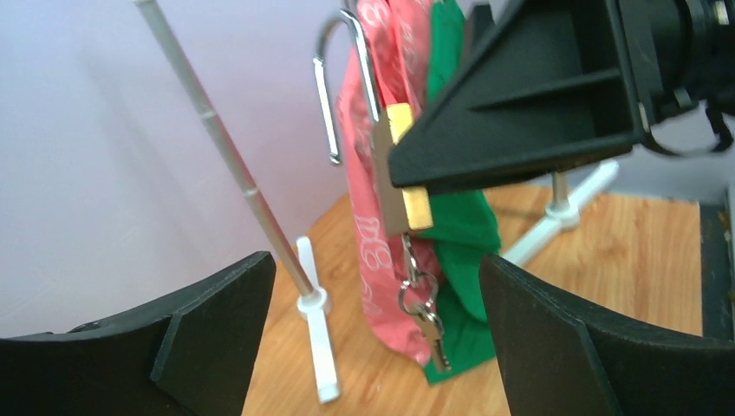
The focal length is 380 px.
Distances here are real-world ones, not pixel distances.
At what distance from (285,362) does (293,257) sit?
165mm

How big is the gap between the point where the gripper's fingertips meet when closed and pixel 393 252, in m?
0.284

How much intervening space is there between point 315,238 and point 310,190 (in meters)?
0.112

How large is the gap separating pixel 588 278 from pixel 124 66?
0.748 meters

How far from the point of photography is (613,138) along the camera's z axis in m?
0.116

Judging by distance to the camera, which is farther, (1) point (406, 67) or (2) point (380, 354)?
(2) point (380, 354)

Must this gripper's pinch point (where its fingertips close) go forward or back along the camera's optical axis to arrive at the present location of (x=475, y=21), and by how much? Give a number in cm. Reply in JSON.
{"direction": "forward", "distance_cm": 4.5}

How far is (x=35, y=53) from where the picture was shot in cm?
43.9

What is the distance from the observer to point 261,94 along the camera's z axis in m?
0.702

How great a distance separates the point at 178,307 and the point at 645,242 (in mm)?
713

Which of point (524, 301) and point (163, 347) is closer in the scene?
point (163, 347)

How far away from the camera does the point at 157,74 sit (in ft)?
1.800

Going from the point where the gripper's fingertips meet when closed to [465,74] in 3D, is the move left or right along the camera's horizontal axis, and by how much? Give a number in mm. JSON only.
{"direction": "right", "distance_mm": 31}

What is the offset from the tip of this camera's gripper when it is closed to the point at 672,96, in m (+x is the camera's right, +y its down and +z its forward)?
(0.127, -0.067, 0.007)

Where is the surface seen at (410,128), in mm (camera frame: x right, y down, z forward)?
(12, -28, 126)

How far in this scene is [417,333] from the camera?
1.658 ft

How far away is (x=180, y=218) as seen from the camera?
2.020ft

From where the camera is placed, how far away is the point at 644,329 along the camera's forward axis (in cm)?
7.4

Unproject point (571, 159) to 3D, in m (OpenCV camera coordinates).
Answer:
(0.065, -0.017, 0.122)

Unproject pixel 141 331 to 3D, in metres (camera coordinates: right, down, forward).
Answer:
(-0.044, 0.023, 0.070)

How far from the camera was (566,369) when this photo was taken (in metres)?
0.080

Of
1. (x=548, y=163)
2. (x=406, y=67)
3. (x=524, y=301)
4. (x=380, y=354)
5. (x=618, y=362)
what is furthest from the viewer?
(x=380, y=354)

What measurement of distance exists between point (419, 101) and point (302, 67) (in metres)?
0.426

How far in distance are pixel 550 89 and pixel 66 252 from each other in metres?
0.609

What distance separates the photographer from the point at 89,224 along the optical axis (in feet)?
1.678

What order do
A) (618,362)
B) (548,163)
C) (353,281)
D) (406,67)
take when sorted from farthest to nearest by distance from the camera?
1. (353,281)
2. (406,67)
3. (548,163)
4. (618,362)
